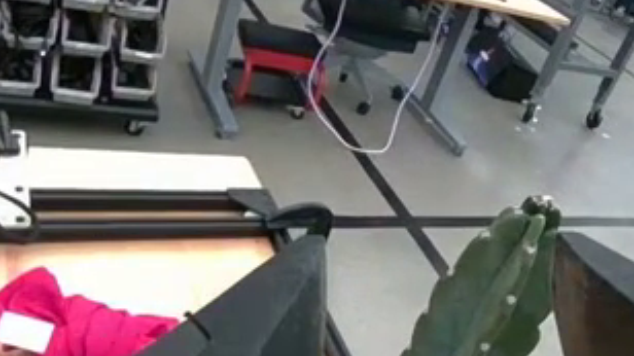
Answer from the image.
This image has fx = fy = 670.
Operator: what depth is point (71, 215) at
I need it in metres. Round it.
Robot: 0.78 m
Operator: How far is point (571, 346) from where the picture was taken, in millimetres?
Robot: 95 mm
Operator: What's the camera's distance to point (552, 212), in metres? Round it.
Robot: 0.37 m
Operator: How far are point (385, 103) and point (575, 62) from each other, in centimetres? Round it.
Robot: 123 cm
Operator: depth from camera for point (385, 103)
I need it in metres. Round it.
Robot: 3.44 m
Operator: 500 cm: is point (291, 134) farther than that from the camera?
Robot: no
